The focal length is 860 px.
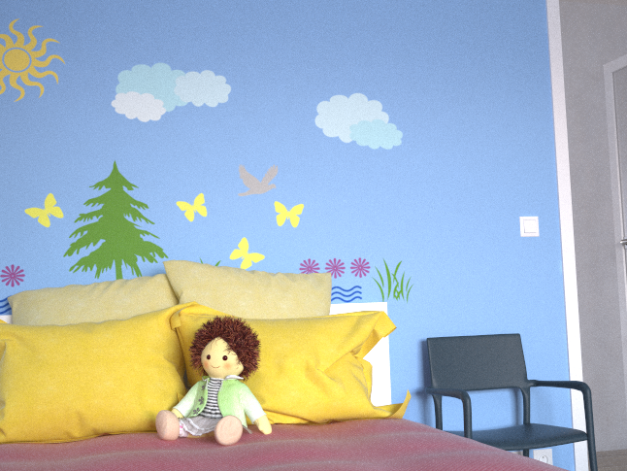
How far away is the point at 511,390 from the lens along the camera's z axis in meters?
3.28

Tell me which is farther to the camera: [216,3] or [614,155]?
[614,155]

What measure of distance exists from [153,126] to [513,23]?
1500mm

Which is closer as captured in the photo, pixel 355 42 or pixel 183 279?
pixel 183 279

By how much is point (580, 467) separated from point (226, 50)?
2.09m

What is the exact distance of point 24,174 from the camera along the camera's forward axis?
2.96 m

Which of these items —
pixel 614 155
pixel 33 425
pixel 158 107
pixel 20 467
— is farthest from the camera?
pixel 614 155

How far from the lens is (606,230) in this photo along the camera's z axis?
4.97 metres

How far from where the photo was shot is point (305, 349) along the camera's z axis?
2389mm

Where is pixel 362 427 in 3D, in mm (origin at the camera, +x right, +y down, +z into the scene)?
(130, 508, 2268)

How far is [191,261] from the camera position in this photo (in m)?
2.83

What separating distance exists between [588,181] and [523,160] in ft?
6.35

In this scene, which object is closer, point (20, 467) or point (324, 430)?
point (20, 467)

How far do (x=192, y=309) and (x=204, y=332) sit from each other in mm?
279

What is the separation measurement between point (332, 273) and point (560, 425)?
3.56 feet

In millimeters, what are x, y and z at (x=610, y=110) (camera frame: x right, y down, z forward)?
(1604, -675, 4595)

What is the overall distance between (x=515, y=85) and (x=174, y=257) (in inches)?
59.6

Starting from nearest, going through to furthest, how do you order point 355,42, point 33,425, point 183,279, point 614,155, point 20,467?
point 20,467, point 33,425, point 183,279, point 355,42, point 614,155

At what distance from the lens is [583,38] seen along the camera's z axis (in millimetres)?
5182

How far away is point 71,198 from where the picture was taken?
2.98 metres

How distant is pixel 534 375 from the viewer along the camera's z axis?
10.9ft

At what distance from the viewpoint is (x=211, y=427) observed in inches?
84.9

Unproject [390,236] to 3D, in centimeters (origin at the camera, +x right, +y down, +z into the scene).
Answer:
(29, 0, 323)
